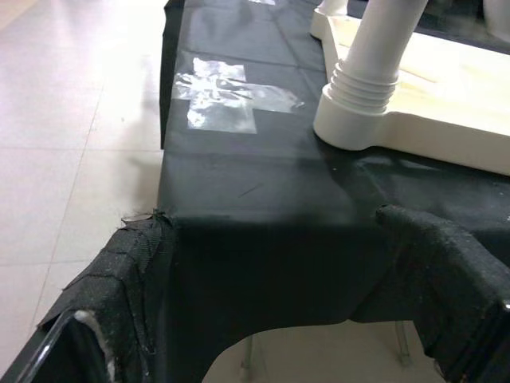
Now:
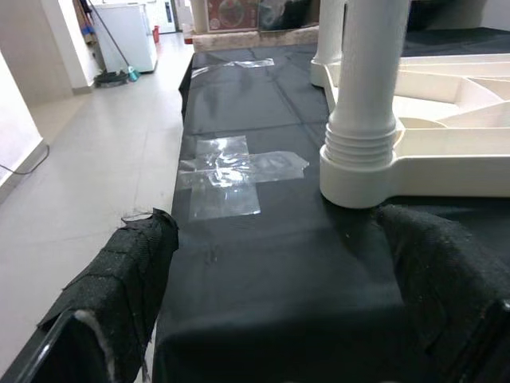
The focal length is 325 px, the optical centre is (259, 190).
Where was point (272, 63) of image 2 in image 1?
[274, 3]
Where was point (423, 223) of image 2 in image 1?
on the gripper
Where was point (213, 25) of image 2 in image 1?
out of view
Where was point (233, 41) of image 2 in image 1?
out of view
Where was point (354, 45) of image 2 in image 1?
out of view
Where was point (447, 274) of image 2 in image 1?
on the gripper
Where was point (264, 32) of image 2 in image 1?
out of view
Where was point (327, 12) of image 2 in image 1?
out of view
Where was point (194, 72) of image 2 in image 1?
out of view
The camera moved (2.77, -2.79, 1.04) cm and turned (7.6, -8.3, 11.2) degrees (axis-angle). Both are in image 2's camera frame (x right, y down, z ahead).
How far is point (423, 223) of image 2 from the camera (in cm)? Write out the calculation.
Same point in image 1: it moves with the camera, so can't triangulate
Estimated depth ≈ 8.1 cm
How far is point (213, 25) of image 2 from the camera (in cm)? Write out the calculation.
Same point in image 1: out of view, so can't triangulate
Estimated depth ≈ 112.7 cm
